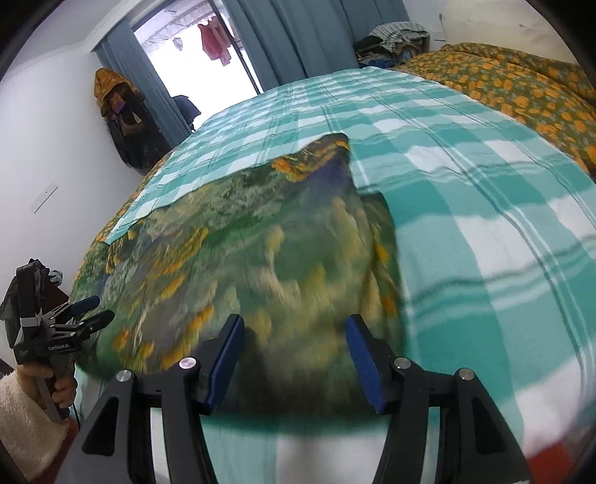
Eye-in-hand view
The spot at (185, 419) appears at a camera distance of 4.9 cm.
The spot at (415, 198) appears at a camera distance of 21.7 cm.
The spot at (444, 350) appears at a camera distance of 11.6 cm.
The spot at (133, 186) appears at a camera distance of 207.5 cm.
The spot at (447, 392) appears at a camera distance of 5.7 cm.
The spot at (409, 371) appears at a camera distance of 6.7 cm.
